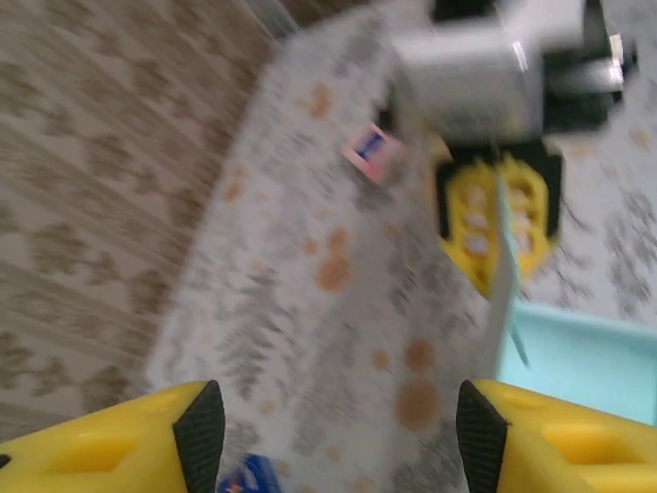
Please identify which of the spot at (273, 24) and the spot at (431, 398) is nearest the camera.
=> spot at (431, 398)
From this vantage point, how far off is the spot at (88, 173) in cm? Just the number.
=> 59.8
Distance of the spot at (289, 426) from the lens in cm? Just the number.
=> 44.4
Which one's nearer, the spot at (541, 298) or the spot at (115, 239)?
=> spot at (541, 298)
